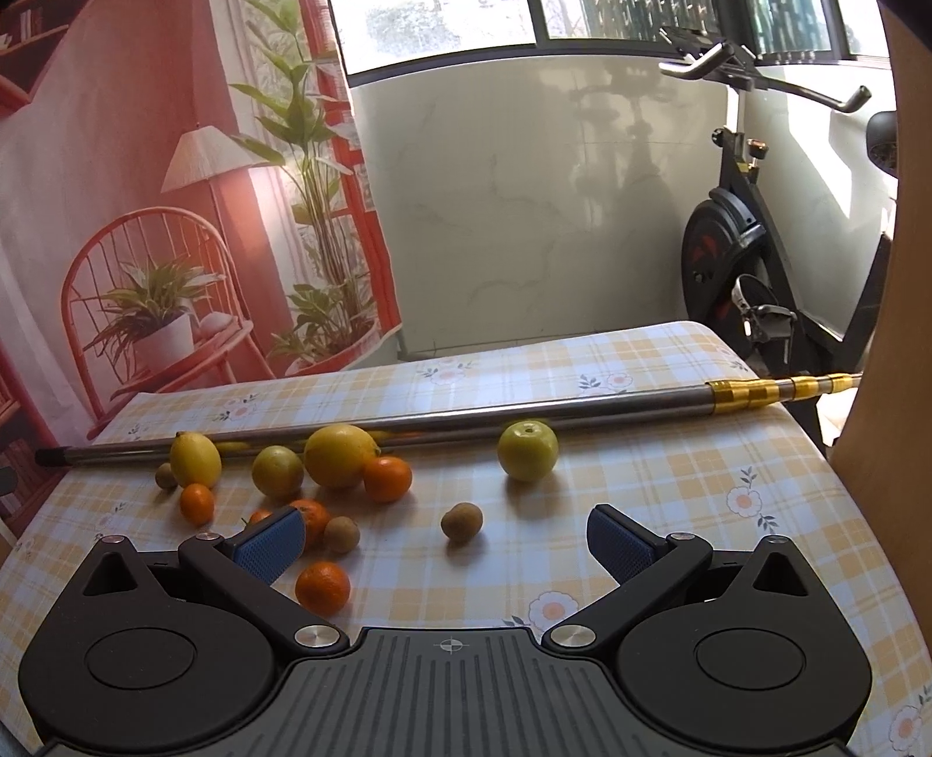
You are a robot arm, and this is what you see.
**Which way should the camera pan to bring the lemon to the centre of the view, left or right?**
Left.

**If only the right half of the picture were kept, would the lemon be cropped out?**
Yes.

